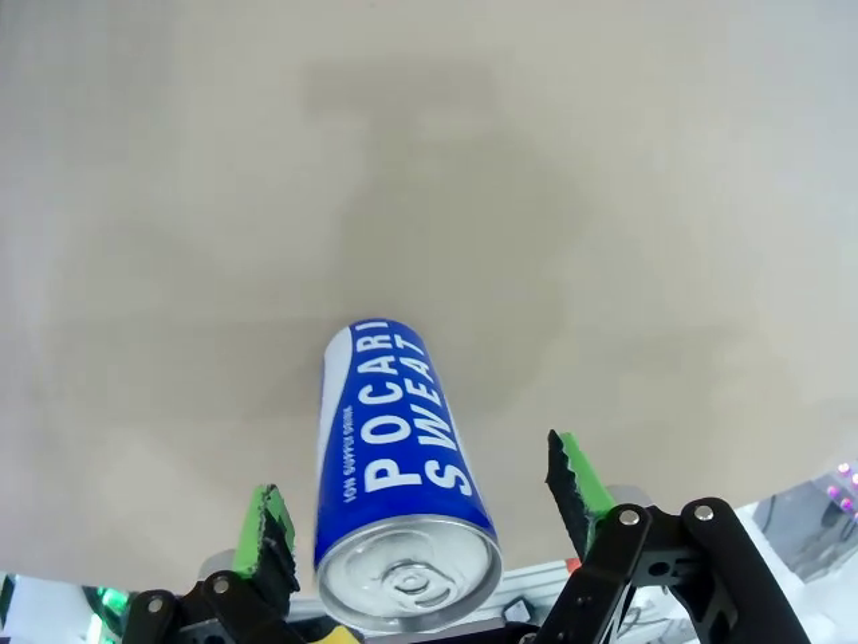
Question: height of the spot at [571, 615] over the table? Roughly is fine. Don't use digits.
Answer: seventeen centimetres

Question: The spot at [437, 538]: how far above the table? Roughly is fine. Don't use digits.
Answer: thirteen centimetres

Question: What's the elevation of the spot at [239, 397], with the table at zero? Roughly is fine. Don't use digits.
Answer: zero centimetres

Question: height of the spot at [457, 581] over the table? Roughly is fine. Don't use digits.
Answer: thirteen centimetres

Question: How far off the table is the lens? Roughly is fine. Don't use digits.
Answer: twenty-one centimetres

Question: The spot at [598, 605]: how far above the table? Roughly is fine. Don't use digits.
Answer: seventeen centimetres

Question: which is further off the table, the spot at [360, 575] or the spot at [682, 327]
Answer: the spot at [360, 575]

